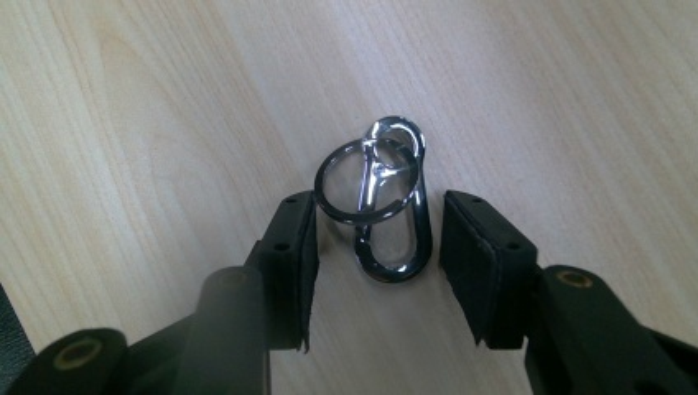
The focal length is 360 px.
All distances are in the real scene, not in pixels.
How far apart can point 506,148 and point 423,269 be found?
4.5 centimetres

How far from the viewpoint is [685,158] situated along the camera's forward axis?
4.15 inches

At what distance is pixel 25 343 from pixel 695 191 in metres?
0.219

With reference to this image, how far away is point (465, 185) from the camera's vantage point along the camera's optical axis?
0.360 ft

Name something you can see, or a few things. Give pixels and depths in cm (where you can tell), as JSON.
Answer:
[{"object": "carabiner clip", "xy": [394, 216]}, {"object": "counter", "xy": [163, 99], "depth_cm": 11.5}]

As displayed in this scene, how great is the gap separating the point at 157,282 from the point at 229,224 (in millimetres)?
31

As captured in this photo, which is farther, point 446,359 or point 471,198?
point 446,359

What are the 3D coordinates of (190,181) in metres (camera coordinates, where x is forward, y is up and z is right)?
(0.115, 0.005, -0.051)

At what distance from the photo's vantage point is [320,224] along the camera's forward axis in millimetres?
109

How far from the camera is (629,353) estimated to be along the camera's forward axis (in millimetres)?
50

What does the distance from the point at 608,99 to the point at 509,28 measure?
36mm

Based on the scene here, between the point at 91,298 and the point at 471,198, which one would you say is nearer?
the point at 471,198

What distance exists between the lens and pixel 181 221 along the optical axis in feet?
0.380

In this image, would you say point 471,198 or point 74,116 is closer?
point 471,198

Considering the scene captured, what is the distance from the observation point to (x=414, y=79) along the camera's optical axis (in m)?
0.110

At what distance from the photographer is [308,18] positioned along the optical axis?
11.2 centimetres

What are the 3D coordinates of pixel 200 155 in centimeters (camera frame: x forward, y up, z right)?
(11.5, 1.3, -4.8)

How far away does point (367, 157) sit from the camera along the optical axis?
9.5cm
